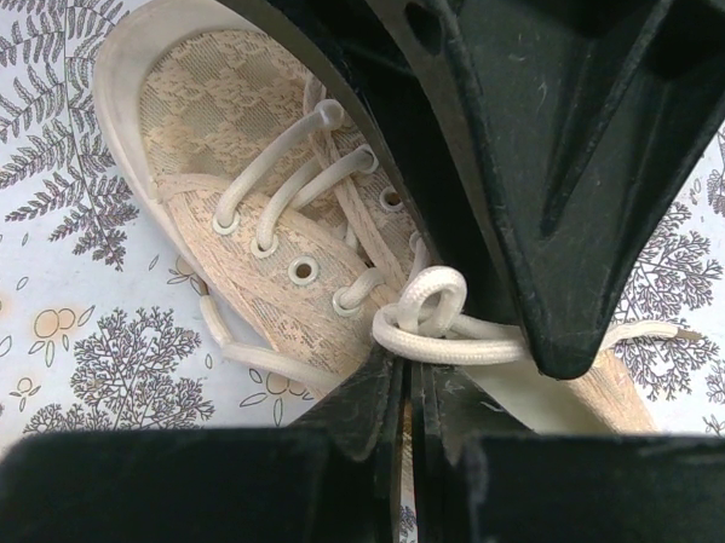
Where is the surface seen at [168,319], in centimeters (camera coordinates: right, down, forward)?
(-7.6, 1.9, 21.7)

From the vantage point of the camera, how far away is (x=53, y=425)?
0.675 feet

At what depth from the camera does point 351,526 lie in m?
0.053

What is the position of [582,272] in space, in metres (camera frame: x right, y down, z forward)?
(0.045, 0.000, 0.102)

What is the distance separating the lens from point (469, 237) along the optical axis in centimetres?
12.8

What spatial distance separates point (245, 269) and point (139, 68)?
8.0 centimetres

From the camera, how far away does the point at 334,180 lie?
159 millimetres

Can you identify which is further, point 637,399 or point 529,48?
point 637,399

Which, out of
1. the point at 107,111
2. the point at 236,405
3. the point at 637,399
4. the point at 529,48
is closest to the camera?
the point at 529,48

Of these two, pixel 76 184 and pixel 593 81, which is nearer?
pixel 593 81

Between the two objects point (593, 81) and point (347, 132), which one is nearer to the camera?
point (593, 81)

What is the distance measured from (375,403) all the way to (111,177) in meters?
0.189

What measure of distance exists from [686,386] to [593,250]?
128 millimetres

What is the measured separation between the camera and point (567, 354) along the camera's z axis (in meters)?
0.103

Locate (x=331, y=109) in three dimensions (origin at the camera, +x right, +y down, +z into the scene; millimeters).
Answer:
(-9, -50, 164)

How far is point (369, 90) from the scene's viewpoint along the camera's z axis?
122 mm

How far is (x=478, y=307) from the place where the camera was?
0.128 m

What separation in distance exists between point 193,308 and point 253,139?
73mm

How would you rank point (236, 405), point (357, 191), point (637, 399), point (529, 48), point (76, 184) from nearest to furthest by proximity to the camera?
1. point (529, 48)
2. point (637, 399)
3. point (357, 191)
4. point (236, 405)
5. point (76, 184)

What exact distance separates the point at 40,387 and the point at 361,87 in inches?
7.10

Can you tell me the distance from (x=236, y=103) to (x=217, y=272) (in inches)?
2.53

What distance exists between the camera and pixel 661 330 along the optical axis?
19.4cm

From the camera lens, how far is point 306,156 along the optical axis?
0.166m
